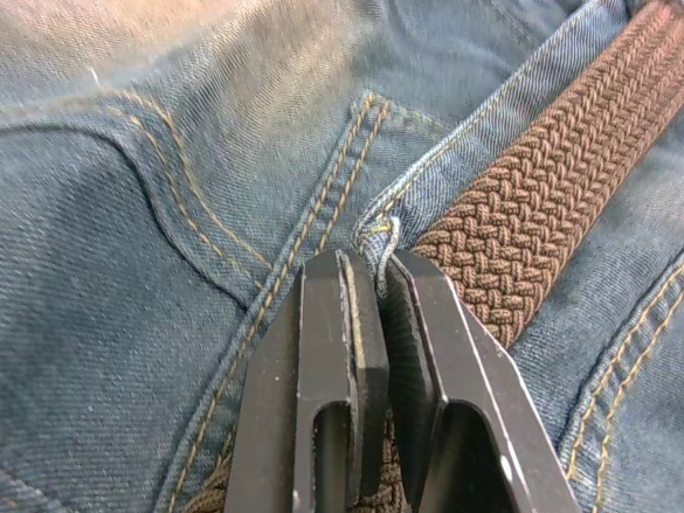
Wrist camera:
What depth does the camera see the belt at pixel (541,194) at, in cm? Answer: The belt at pixel (541,194) sits about 10.8 cm away.
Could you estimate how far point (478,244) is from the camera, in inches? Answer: Its depth is about 3.9 in.
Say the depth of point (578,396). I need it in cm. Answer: Depth: 10.2 cm.
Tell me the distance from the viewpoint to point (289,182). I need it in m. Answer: It's roughly 0.118 m from the lens.
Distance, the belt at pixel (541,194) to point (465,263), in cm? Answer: It's about 2.8 cm.
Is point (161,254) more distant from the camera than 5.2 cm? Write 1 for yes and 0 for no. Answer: 1
